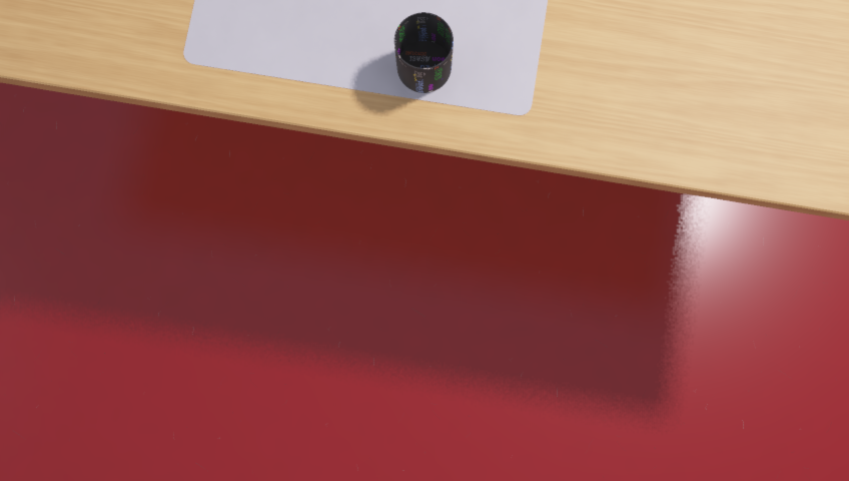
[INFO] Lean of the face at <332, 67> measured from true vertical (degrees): 90 deg
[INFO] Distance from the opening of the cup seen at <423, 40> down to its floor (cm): 8.3 cm
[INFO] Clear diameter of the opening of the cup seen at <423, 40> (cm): 6.5 cm
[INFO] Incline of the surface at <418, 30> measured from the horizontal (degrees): 90 deg
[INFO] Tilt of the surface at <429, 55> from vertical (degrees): 90 deg
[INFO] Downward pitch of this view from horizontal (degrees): 81 deg
